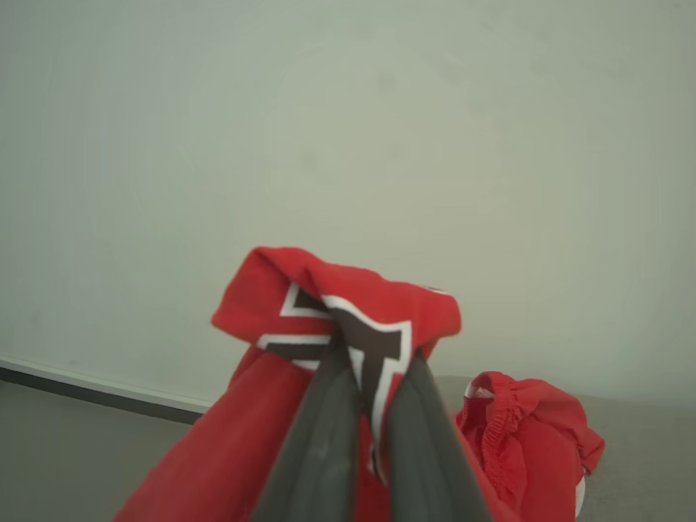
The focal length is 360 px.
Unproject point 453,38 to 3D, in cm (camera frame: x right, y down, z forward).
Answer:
(16.5, -34.6, 55.2)

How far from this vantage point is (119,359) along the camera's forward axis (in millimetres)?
791

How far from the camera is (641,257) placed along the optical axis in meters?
0.554

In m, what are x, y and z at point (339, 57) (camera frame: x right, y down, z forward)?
(-0.011, -0.326, 0.592)

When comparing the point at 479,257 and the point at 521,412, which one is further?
the point at 479,257

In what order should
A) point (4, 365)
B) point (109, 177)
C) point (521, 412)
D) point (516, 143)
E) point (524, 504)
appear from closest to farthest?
point (524, 504)
point (521, 412)
point (516, 143)
point (109, 177)
point (4, 365)

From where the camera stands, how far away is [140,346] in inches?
30.53

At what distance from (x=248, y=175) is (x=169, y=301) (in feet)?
1.013

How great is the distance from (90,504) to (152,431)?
181 mm

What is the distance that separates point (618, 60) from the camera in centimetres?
50.4

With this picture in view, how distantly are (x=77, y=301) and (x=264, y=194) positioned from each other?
478 mm

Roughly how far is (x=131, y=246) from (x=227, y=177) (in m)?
0.246

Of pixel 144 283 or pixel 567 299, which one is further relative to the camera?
pixel 144 283

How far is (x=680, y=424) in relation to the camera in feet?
1.436

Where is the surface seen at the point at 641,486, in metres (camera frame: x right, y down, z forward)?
(0.327, 0.251, 0.327)

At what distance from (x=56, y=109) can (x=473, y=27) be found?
0.744 meters

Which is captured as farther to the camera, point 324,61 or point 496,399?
point 324,61

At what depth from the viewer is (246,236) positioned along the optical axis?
685 millimetres

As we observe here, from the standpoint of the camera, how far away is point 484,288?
0.621 m

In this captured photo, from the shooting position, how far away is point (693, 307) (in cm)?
55.0

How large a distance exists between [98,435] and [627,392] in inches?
42.82

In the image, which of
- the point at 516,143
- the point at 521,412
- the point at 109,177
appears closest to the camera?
the point at 521,412

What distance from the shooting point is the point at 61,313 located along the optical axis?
791 millimetres
